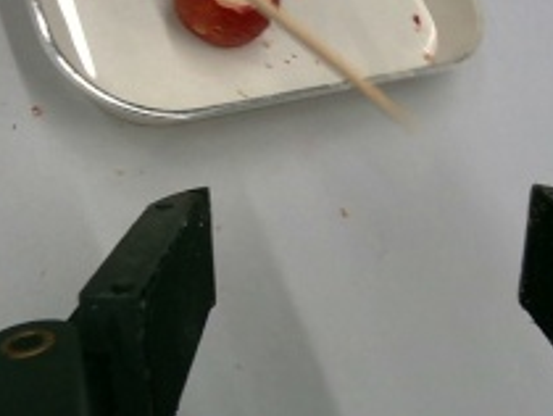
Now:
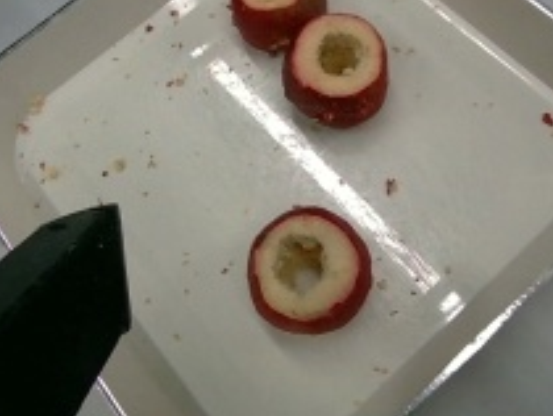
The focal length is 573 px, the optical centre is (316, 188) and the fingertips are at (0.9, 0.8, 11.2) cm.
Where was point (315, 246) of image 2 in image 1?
out of view
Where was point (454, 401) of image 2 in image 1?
[284, 143]
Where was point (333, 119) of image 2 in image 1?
out of view
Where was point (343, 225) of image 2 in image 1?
out of view
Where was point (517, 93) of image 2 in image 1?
out of view
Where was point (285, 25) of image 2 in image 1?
out of view
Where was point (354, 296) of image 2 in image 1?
[263, 11]
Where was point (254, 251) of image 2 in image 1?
out of view
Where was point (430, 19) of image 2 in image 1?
out of view
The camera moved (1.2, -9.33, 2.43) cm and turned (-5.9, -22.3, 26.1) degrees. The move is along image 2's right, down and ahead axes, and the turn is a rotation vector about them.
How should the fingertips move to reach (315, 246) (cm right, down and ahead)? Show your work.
Same point in image 1: out of view, so can't triangulate
Depth by eye: about 14.0 cm
Right of the camera = (x - centre x) * depth / focal length = (315 - 316) * 14.0 / 573 = 0.0 cm
Down from the camera = (y - centre y) * depth / focal length = (246 - 188) * 14.0 / 573 = 1.4 cm
From the fingertips = (right, down, depth) - fingertips = (0.0, 1.4, 14.0) - (0.9, 0.8, 11.2) = (-0.9, 0.6, 2.8) cm
Would the fingertips close on that exact spot? no
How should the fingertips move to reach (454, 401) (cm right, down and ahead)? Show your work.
Same point in image 1: (284, 143)
Lens distortion: small
With the camera's turn undone = (284, 143) rotated by (5.9, 22.3, -26.1) degrees = (475, 48)
Disparity in y = 48 - 401 = -353 px
Pixels from centre = 48 - 188 = -140 px
Depth = (focal length * move down - pixels from centre * move ahead) / disparity = (573 * (-9.33) - (-140) * 2.43) / (-353) = (-5346.09 - (-340.2)) / (-353) = -5005.89 / (-353) = 14.2 cm
Right of the camera = (x - centre x) * depth / focal length = (454 - 316) * 14.2 / 573 = 3.4 cm
Down from the camera = (y - centre y) * depth / focal length = (401 - 188) * 14.2 / 573 = 5.3 cm
From the fingertips = (right, down, depth) - fingertips = (3.4, 5.3, 14.2) - (0.9, 0.8, 11.2) = (2.5, 4.5, 3.0) cm
Would the fingertips close on that exact spot? no
